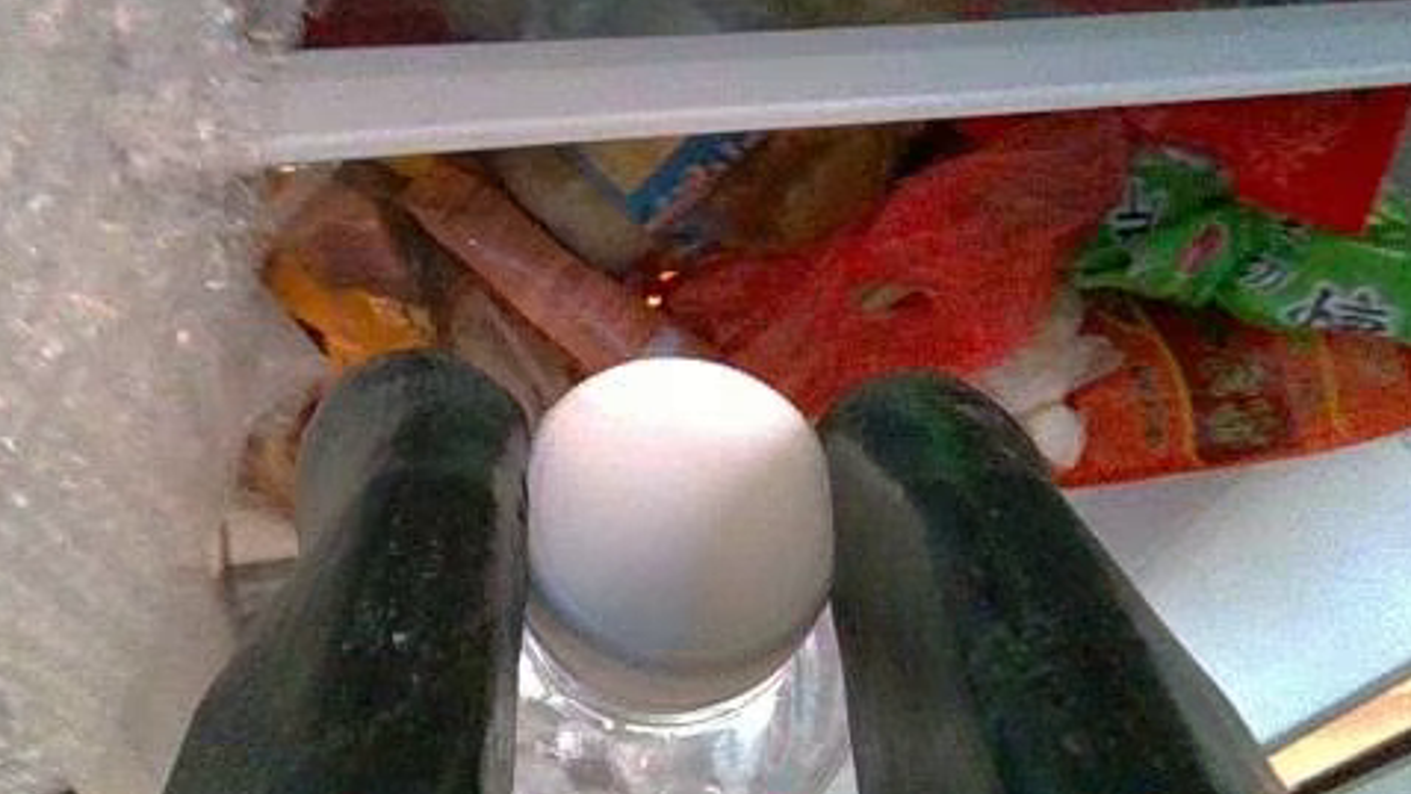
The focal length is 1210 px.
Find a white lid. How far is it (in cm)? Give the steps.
Position in the image: (680, 526)
Opposite edges: (680, 358), (680, 703)
Span in pixels = 703 − 358 = 345 px
Real span ≈ 2.7 cm
Depth = focal length × real span ÷ span in pixels = 1210 × 2.7 ÷ 345 = 9.5 cm
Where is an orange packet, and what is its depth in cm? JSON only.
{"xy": [1211, 394], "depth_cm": 54.6}
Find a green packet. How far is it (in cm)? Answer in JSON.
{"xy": [1179, 240], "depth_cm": 48.0}
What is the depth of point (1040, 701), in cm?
6.1
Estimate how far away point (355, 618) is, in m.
0.06
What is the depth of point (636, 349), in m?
0.49
